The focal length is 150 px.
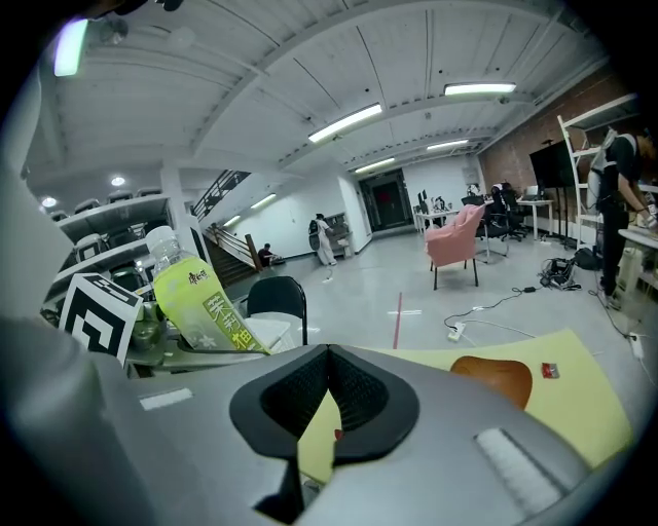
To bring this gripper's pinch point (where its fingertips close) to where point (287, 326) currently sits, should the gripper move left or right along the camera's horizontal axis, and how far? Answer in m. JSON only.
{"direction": "left", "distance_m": 0.164}

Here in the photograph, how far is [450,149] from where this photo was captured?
3489 millimetres

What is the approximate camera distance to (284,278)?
2.435 ft

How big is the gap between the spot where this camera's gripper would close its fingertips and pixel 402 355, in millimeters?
567

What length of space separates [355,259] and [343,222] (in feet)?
3.702

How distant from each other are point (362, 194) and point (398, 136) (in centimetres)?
242.0

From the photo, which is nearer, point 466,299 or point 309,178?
point 466,299

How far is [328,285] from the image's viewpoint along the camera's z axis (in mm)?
2735

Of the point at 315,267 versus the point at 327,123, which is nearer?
the point at 327,123

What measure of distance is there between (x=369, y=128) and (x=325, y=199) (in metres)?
2.158

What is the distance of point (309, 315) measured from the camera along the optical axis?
6.240 feet

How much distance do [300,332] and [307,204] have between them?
3.891 metres

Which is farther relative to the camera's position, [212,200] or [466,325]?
[212,200]

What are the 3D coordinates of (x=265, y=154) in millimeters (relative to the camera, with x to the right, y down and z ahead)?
(-1321, -2373, 2679)

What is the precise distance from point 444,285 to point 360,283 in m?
1.205

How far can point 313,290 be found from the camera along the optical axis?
270.3 cm

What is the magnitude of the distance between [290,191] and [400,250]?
3666mm

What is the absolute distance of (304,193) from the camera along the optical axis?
14.416 feet

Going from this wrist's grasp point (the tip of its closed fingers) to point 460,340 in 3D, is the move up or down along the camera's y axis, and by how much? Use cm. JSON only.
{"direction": "down", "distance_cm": 46.0}

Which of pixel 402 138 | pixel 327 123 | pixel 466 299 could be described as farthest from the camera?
pixel 402 138

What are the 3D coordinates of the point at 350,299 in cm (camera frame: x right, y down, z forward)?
(27.2, 40.7, 201.6)

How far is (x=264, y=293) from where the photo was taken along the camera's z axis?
0.796 metres

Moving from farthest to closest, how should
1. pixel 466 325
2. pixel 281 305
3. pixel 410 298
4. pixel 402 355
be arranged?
pixel 410 298, pixel 466 325, pixel 281 305, pixel 402 355

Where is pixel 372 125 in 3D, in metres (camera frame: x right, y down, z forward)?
(0.902, -2.981, 2.508)

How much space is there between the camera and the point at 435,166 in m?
4.054

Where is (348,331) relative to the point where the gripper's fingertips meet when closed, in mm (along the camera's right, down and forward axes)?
(183, 542, 1304)

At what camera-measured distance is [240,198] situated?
4.372 m
